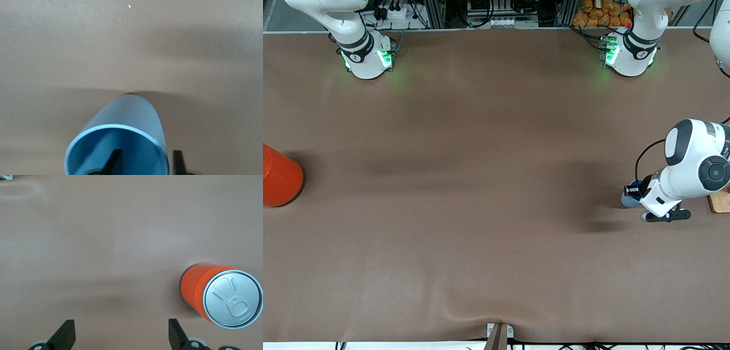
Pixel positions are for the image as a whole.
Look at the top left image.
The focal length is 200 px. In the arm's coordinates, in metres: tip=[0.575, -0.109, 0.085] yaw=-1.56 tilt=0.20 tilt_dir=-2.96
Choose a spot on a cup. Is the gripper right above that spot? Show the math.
Cup: at (135, 120)
Going straight down, the gripper lands at: (148, 122)
Gap right in the image ≈ -0.008 m
Gap up in the image ≈ 0.046 m
Image right, in the arm's axes = (cos(yaw), sin(yaw)) = (cos(-1.56), sin(-1.56)) = (0.011, -1.000)
Image up, in the arm's axes = (-sin(yaw), cos(yaw)) = (1.000, 0.011)
Move = gap right · image right + gap up · image up = -0.008 · (0.011, -1.000) + 0.046 · (1.000, 0.011) = (0.046, 0.009) m
Goal = tip + move = (0.575, -0.109) + (0.046, 0.009) = (0.621, -0.100) m
Distance to move = √(0.046² + 0.009²) = 0.047 m
Lined up (within 0.02 m)? 0.047 ≥ 0.02, so no
